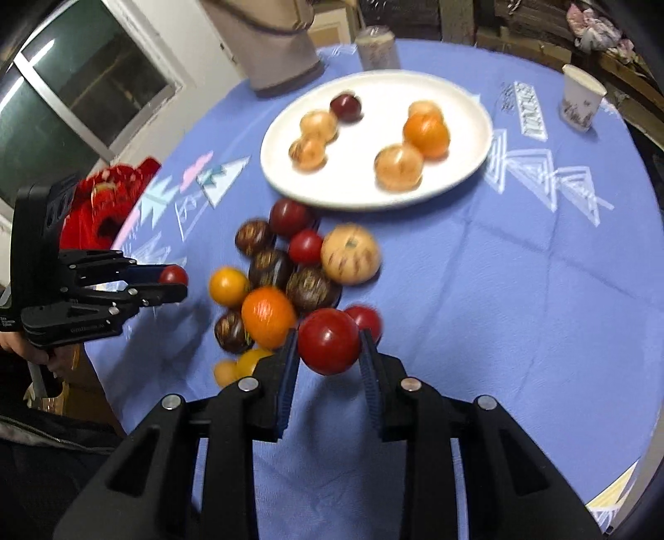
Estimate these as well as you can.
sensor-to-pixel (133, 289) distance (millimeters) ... 149
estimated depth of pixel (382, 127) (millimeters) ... 260
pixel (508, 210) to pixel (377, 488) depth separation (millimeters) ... 50
